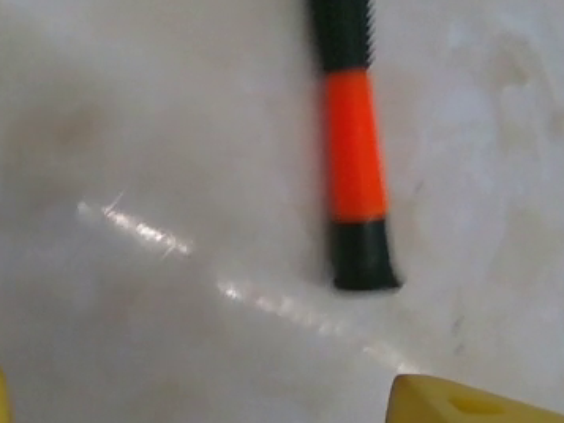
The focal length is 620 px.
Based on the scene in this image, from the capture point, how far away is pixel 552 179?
17.5cm

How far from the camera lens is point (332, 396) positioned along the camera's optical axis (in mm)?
151

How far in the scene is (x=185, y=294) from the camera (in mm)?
135

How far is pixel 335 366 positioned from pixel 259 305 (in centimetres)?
2.5

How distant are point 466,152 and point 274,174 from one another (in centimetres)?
5.3

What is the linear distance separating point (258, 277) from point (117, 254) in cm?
3.2

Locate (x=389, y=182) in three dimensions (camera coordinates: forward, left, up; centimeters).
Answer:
(15.4, -2.5, 0.7)

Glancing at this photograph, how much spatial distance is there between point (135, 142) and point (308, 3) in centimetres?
5.2

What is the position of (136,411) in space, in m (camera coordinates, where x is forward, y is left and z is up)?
(0.132, 0.031, -0.043)

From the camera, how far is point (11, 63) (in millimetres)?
116

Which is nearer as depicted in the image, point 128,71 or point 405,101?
point 128,71

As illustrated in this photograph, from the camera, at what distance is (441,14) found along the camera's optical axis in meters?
0.16

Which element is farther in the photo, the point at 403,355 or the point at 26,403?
the point at 403,355

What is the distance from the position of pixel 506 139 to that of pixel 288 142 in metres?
0.06

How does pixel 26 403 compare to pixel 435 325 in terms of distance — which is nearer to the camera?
pixel 26 403

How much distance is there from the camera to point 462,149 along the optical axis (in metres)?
0.16

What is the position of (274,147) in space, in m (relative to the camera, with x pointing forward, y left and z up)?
(0.141, 0.002, 0.014)

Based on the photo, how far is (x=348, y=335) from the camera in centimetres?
15.2

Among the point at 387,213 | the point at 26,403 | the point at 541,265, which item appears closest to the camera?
the point at 26,403

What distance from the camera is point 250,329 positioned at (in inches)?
5.56

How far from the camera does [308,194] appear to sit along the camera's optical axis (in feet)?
0.48

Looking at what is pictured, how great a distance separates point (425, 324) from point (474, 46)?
0.07 metres

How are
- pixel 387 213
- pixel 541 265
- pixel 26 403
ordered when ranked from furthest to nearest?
pixel 541 265 → pixel 387 213 → pixel 26 403
